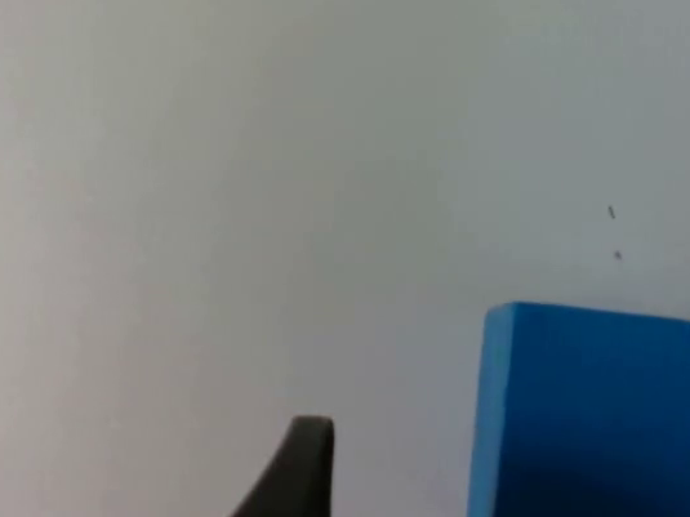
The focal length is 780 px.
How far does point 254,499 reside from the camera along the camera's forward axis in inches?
3.51

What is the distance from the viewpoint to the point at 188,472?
0.197 meters

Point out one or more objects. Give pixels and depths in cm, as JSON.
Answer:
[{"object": "blue cube", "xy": [626, 429], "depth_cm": 13.9}]

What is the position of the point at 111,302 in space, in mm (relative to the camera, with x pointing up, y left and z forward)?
(-11, 61, 206)

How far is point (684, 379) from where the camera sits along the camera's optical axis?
0.139m

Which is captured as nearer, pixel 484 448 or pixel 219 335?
pixel 484 448

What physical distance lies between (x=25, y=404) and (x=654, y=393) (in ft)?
0.499

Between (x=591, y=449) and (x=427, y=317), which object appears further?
(x=427, y=317)

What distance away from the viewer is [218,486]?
0.644 feet

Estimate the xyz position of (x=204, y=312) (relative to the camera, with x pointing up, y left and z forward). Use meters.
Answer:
(-0.014, 0.036, 0.203)

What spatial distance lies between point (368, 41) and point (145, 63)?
0.061 meters

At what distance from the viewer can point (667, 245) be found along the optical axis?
19.4 centimetres

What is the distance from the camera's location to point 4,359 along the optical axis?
207 millimetres

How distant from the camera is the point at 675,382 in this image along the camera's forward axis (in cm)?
13.9

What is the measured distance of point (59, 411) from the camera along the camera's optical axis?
8.00 inches

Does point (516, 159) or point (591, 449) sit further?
point (516, 159)

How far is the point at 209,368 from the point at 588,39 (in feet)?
0.423

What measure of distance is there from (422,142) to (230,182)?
0.052m
